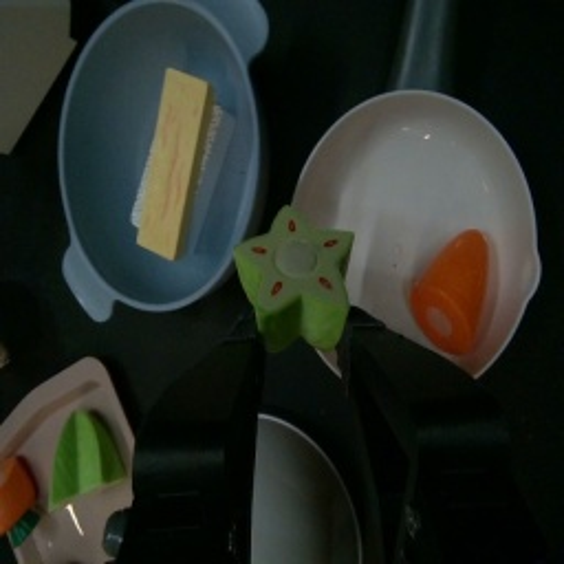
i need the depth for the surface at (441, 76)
Roughly 234 mm

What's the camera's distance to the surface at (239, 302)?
Roughly 283 mm

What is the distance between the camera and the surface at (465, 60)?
Roughly 236 mm

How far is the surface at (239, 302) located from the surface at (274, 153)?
Roughly 94 mm

